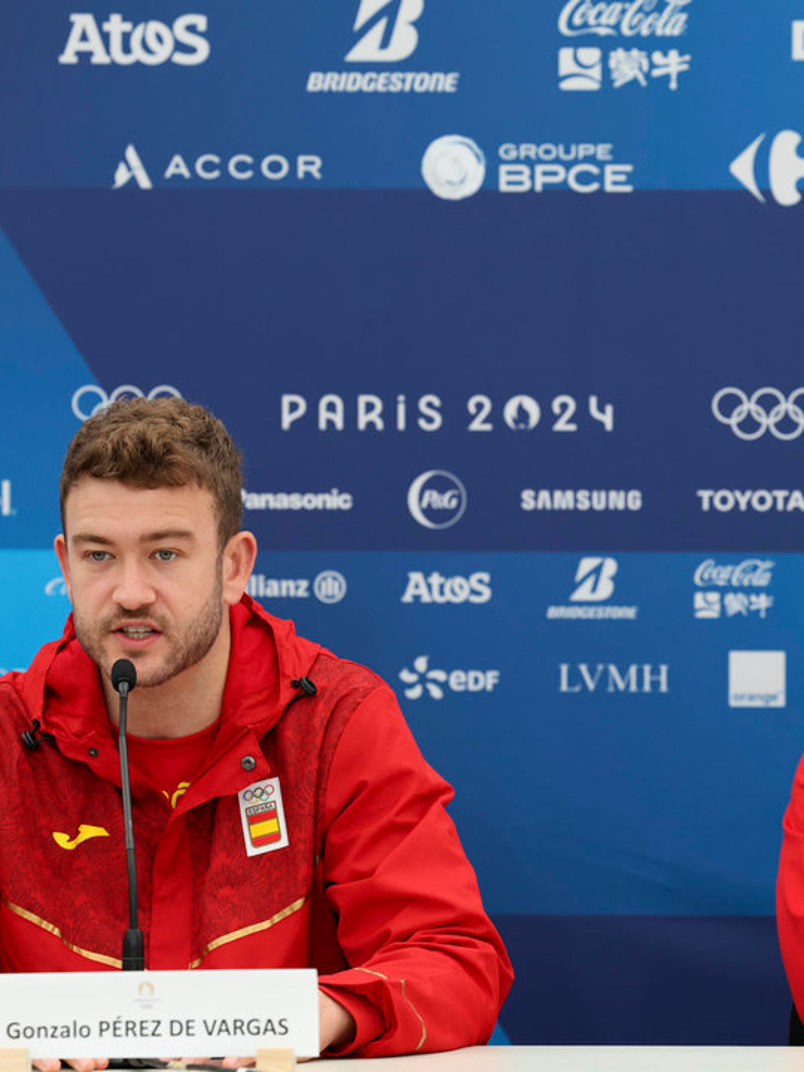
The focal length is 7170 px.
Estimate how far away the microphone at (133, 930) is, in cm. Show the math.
Opposite edges: (123, 659), (131, 972)
Physical size across the line of sight ≈ 26.0 cm
Size in pixels = √((131 − 123)² + (972 − 659)²) = 313 px
Distance = focal length × physical size ÷ size in pixels = 7170 × 26.0 ÷ 313 = 595.6 cm
